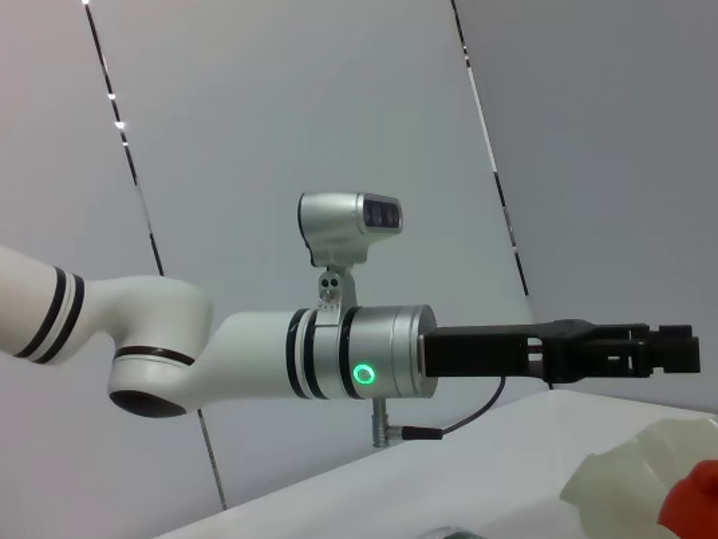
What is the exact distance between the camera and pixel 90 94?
85.4 cm

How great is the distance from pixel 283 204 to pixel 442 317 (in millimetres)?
230

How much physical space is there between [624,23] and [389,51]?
30.3 centimetres

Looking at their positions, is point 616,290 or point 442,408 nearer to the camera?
point 616,290

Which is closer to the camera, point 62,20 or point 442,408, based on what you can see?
point 62,20

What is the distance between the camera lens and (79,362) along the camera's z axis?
0.846 m

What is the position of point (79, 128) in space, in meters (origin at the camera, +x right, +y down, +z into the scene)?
(-0.288, -0.146, 0.850)

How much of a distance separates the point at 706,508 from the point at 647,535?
0.040 m

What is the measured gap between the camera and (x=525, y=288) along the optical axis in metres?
0.986

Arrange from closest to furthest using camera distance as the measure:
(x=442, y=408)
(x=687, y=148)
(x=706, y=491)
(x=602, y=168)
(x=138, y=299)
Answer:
1. (x=706, y=491)
2. (x=138, y=299)
3. (x=687, y=148)
4. (x=602, y=168)
5. (x=442, y=408)

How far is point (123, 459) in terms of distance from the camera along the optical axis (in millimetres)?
855

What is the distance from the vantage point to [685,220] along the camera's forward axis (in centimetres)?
71.7

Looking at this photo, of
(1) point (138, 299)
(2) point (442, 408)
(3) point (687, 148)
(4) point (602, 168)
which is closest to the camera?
(1) point (138, 299)

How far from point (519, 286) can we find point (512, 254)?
40 millimetres

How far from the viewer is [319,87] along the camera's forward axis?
3.020 ft

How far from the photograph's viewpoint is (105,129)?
857 millimetres

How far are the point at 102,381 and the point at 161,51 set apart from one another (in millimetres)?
353

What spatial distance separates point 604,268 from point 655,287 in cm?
7.1

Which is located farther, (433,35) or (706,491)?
(433,35)

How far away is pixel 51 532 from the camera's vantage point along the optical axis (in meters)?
0.828

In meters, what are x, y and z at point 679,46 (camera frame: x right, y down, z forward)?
(0.267, -0.186, 0.672)

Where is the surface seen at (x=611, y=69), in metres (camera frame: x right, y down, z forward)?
(0.235, -0.187, 0.752)

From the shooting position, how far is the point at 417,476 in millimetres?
792
